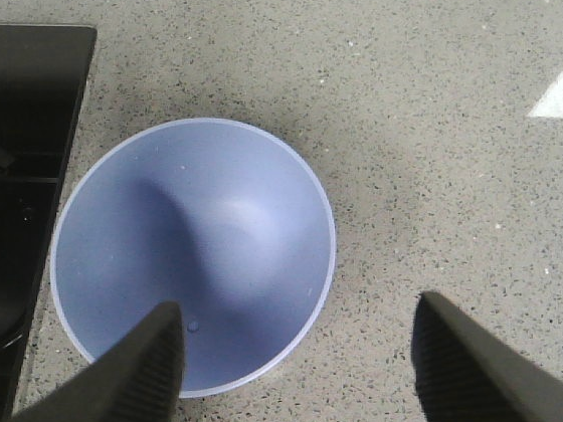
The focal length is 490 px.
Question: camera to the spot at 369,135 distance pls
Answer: About 0.356 m

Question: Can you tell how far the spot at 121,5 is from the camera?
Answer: About 0.410 m

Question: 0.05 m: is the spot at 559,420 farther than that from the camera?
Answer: Yes

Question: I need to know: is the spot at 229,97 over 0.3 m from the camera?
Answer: Yes

